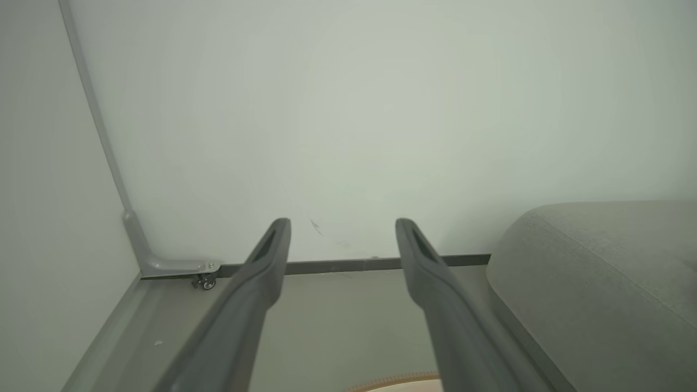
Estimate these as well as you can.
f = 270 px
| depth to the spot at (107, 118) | 60 cm |
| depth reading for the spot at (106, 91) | 58 cm |
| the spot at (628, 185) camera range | 86 cm |
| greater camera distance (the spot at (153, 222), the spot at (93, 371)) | the spot at (153, 222) |
